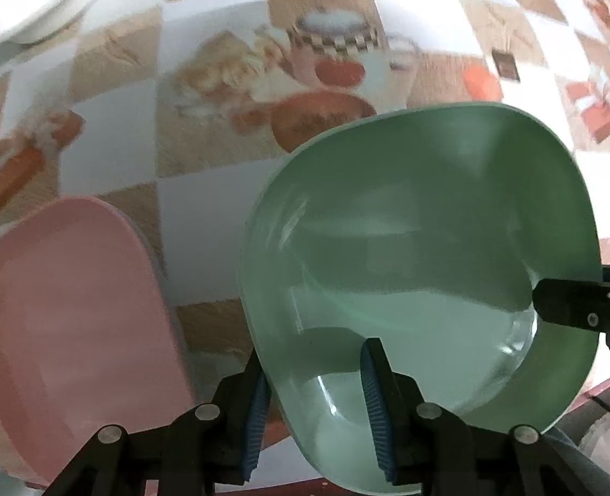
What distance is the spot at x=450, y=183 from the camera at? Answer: roughly 13.1 centimeters
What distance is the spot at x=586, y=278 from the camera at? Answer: roughly 11.6 centimeters
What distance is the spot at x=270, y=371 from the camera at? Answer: roughly 10.6 centimeters
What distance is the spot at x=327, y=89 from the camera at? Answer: roughly 17.3 centimeters
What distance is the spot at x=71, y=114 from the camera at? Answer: roughly 17.5 centimeters
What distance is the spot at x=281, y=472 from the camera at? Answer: roughly 16.4 centimeters
